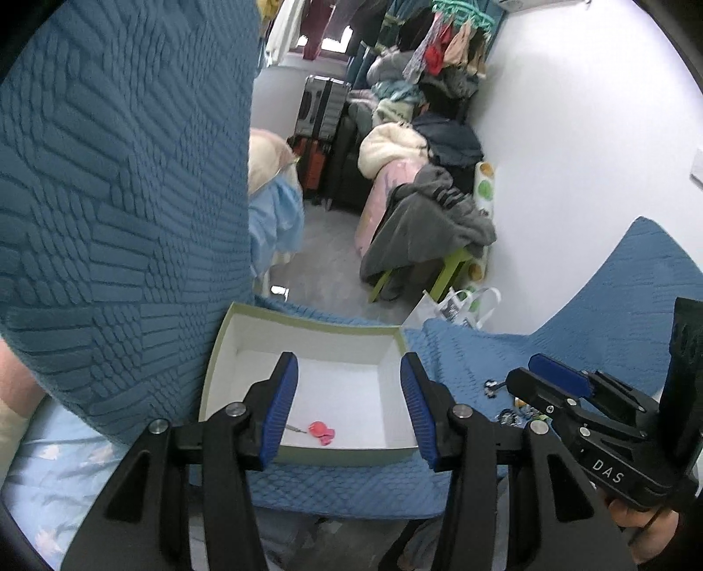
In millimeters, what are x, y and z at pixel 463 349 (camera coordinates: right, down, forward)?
(251, 130, 539)

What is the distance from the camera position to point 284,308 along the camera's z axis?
490mm

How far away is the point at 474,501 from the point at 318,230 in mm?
1547

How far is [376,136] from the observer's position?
1.26m

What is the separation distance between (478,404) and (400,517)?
0.26 m

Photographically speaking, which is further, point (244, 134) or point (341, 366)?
point (341, 366)

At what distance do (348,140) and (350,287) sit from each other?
872 millimetres

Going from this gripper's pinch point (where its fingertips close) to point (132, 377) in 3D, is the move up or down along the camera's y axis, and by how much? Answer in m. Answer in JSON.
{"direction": "down", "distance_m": 0.028}

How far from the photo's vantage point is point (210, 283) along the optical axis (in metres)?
0.28

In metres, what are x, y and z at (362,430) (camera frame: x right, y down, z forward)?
(0.021, 0.205, 0.357)

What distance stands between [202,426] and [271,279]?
1.12 metres

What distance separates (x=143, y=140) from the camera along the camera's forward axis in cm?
12.0

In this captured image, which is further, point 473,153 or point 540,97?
point 473,153

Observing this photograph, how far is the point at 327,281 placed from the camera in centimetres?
123.4

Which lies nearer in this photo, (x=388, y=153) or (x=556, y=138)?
(x=556, y=138)

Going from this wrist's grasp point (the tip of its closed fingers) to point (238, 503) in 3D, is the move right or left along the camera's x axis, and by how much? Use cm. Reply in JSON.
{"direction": "left", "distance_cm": 2.5}

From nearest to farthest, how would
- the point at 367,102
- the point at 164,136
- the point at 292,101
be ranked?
the point at 164,136, the point at 367,102, the point at 292,101

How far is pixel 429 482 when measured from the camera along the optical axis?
1.022 feet

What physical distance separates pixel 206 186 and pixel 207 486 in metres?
0.27

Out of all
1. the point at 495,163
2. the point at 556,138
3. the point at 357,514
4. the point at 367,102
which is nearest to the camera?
the point at 357,514

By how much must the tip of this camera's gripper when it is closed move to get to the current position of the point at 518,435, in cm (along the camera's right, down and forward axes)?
(5.6, 1.3, -6.4)

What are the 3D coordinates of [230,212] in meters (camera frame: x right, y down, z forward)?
(-0.147, -0.097, 0.308)

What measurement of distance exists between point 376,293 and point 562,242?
0.78 m

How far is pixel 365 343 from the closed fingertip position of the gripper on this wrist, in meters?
0.27

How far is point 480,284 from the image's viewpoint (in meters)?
1.03

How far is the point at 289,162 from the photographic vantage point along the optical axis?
2.126ft

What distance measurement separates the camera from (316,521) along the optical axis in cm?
26.3
